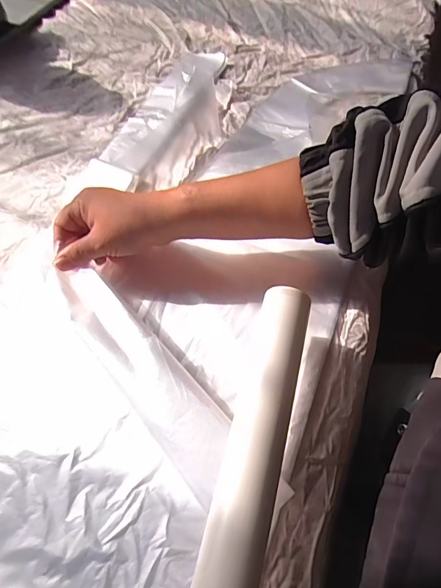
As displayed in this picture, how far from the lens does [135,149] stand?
52.5cm

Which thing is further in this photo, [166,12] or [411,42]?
[166,12]

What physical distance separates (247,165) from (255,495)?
0.367 m

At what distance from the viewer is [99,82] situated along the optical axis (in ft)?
2.026

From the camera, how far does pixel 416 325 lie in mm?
559

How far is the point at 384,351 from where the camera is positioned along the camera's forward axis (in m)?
0.594

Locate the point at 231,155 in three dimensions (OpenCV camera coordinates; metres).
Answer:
(0.019, -0.162, 0.495)

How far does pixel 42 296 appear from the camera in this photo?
0.400 metres

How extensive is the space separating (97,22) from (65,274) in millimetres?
514

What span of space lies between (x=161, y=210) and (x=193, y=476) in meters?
0.214

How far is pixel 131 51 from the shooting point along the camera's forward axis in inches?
26.01

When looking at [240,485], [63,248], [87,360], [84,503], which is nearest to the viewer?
[240,485]

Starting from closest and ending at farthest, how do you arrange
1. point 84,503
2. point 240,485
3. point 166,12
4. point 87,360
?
point 240,485
point 84,503
point 87,360
point 166,12

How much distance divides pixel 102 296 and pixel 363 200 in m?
0.236

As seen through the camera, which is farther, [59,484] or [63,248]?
[63,248]

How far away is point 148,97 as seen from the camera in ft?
1.935

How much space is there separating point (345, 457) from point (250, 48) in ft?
1.979

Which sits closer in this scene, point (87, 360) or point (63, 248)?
point (87, 360)

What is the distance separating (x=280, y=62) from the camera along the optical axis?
616mm

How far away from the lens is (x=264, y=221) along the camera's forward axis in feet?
1.136

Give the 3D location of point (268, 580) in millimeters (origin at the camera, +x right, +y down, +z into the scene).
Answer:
(35, 199, 267)

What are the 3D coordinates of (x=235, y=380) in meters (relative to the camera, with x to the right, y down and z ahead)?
(0.017, 0.076, 0.346)

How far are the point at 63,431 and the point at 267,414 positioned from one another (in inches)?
6.81
